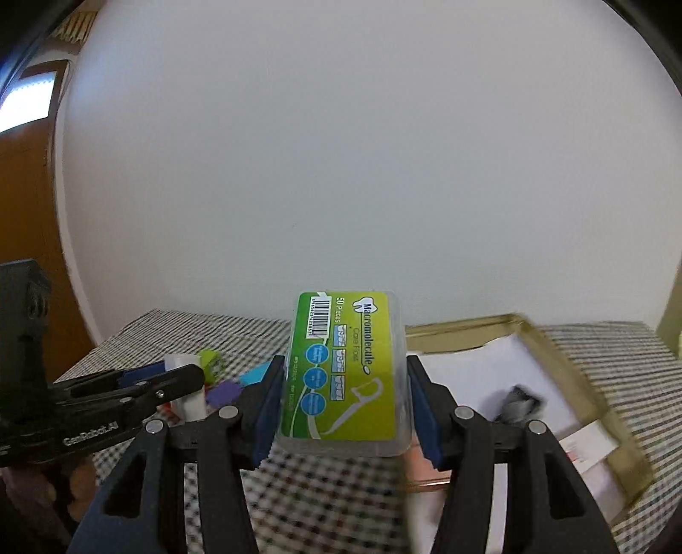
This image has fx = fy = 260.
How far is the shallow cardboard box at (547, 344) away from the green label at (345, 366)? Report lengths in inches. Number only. 10.5
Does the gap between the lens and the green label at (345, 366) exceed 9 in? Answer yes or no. No
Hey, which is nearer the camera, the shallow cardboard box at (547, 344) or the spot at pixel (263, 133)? shallow cardboard box at (547, 344)
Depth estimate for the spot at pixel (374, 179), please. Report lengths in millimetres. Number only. 329
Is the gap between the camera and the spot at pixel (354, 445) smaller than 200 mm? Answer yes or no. Yes
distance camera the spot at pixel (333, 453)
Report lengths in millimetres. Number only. 90
